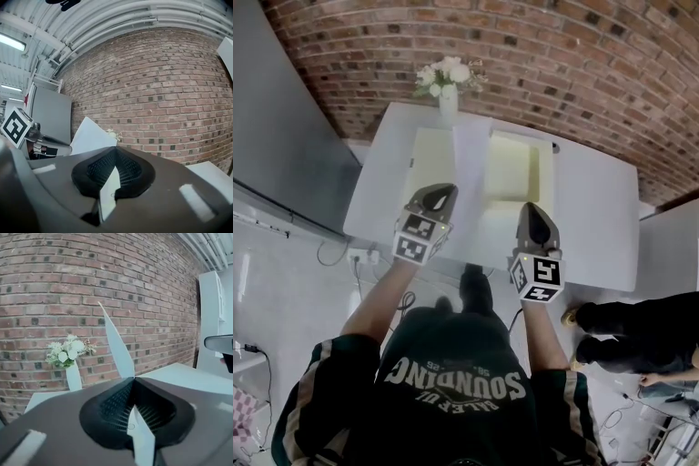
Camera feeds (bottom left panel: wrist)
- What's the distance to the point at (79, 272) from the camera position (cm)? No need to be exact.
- 43 cm
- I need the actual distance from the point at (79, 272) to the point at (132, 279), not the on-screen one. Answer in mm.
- 348 mm
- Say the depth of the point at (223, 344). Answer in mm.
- 98 mm
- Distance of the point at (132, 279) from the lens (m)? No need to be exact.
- 0.54 m
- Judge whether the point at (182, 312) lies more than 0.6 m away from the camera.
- Yes
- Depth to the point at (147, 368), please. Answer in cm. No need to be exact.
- 78 cm
